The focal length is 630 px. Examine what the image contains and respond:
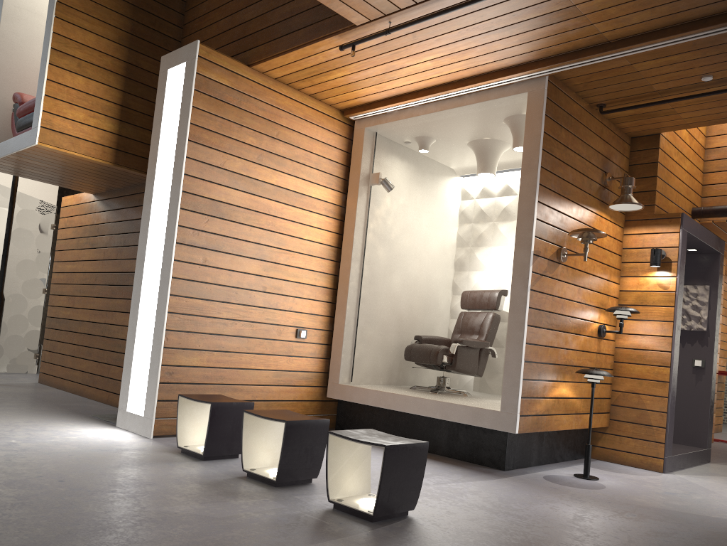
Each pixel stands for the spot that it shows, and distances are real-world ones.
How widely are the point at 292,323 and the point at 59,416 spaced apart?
211 centimetres

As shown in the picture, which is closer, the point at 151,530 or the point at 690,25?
the point at 151,530

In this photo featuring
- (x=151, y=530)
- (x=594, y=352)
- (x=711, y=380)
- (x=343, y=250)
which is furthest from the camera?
(x=711, y=380)

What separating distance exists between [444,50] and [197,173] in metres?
2.09

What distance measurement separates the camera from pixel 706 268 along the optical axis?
6.62 metres

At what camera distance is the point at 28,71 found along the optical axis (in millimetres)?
6451

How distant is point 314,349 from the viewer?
19.3 feet

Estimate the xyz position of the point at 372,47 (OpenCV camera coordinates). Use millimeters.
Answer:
(66, -1914, 4686)

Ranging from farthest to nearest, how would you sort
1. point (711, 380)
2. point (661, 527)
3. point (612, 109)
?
point (711, 380)
point (612, 109)
point (661, 527)

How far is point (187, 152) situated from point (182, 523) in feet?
9.96

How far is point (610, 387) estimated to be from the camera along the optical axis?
5847 millimetres

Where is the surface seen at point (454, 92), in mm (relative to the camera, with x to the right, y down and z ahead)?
(747, -1745, 5191)

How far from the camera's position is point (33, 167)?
6.03 metres

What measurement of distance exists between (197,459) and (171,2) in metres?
4.38

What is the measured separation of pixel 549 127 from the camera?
4.82 metres

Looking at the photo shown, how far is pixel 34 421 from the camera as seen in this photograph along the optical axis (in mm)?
4924

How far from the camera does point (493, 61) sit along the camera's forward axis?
473 centimetres

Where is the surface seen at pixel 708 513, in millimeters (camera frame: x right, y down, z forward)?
(2230, 1351, 4068)

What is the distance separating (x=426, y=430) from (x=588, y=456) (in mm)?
1310

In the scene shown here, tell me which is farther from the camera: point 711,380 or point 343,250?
point 711,380

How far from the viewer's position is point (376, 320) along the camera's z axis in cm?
624

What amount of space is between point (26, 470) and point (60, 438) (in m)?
1.00
